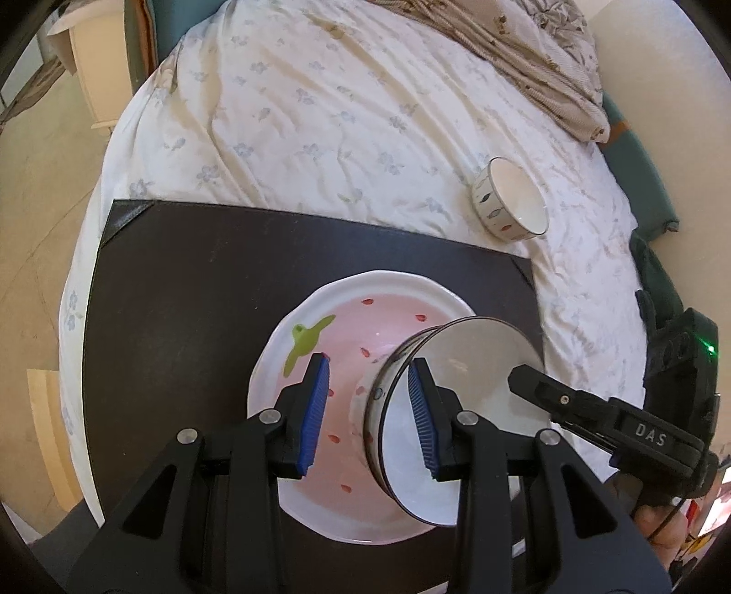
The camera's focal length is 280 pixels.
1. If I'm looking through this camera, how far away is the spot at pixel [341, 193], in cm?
25.8
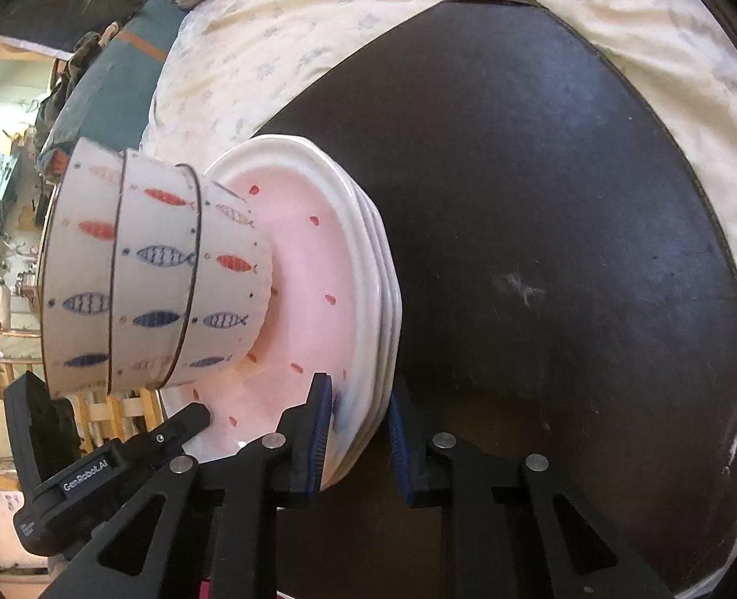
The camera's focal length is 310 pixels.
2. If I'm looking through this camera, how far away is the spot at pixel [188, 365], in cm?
11.0
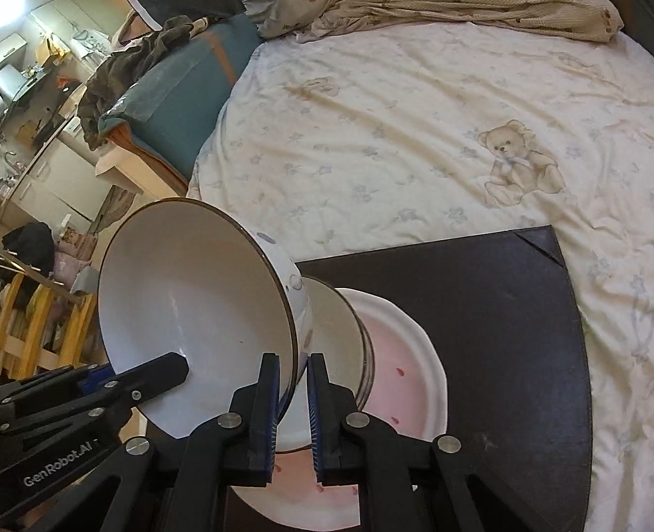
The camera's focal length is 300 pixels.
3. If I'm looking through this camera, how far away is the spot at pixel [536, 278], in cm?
23.9
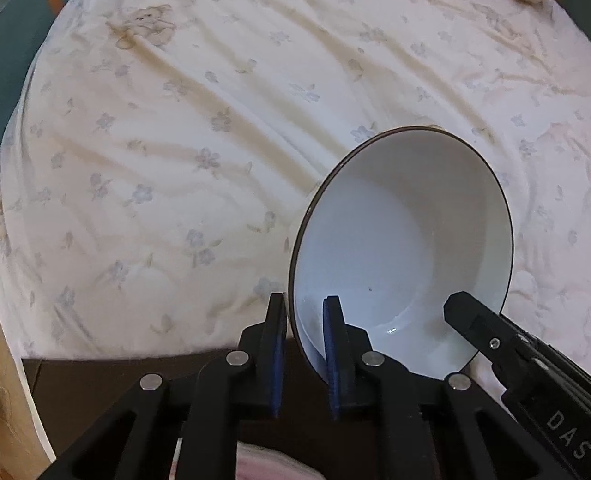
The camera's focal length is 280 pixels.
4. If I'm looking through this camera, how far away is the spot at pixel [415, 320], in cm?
15.0
